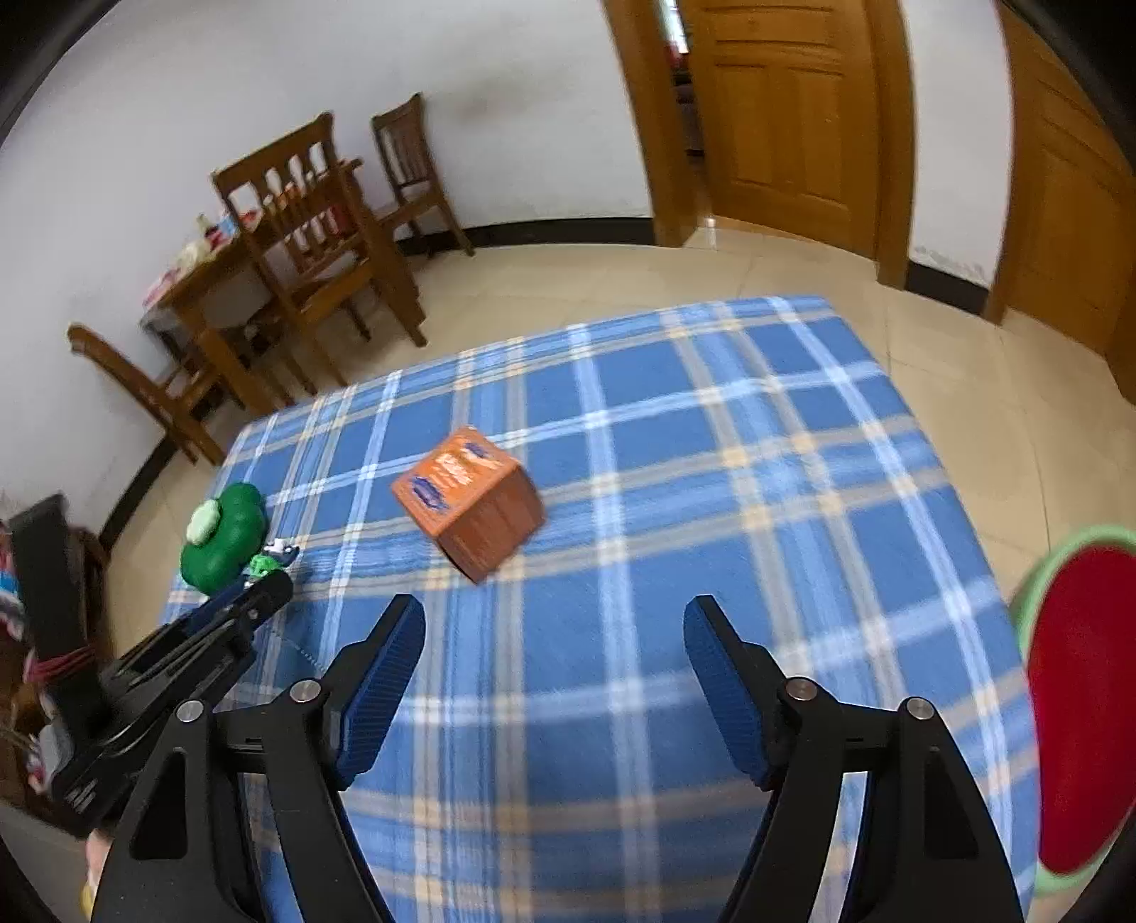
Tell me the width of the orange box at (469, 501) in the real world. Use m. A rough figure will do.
0.05 m

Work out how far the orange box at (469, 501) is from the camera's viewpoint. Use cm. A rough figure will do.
17 cm

